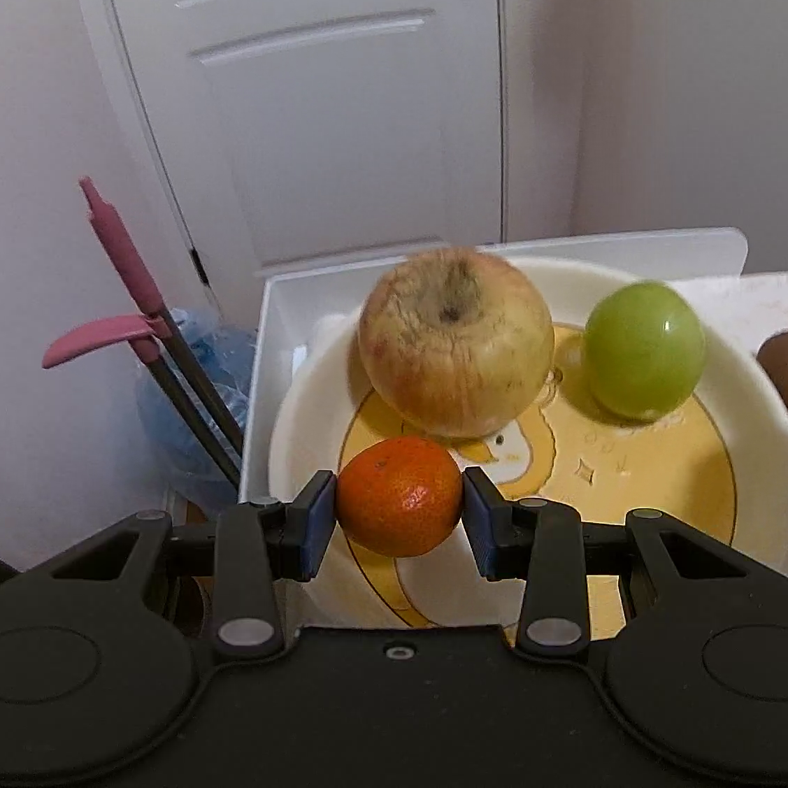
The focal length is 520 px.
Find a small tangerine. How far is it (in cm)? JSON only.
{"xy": [399, 498], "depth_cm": 13.4}
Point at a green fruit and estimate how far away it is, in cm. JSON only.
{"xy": [646, 359], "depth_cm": 18.4}
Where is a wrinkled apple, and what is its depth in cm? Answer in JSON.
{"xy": [455, 342], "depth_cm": 17.4}
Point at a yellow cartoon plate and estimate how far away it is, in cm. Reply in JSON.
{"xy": [751, 439], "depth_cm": 18.0}
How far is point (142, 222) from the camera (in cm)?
105.1
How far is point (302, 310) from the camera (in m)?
0.25
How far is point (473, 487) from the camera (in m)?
0.13
